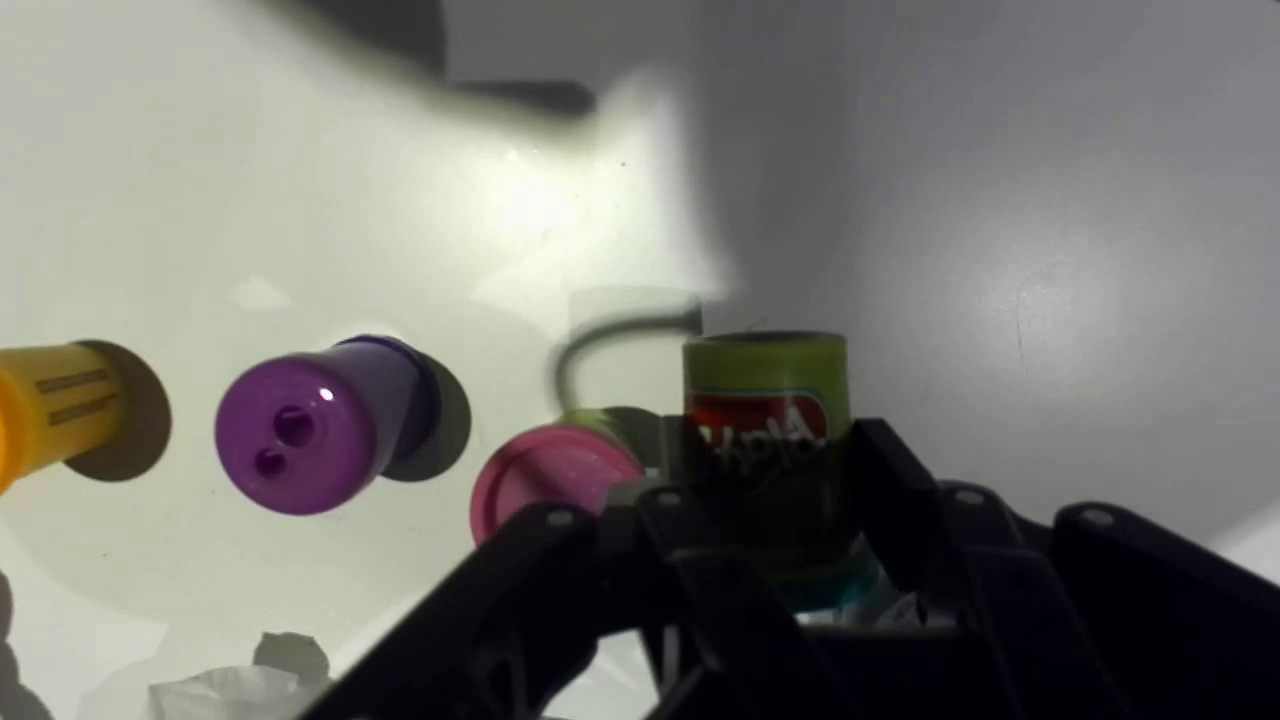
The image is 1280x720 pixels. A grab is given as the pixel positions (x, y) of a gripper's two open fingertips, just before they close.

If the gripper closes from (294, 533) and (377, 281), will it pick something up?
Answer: Yes

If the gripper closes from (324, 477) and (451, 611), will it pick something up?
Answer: No

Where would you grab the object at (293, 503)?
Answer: [[289, 317], [393, 509]]

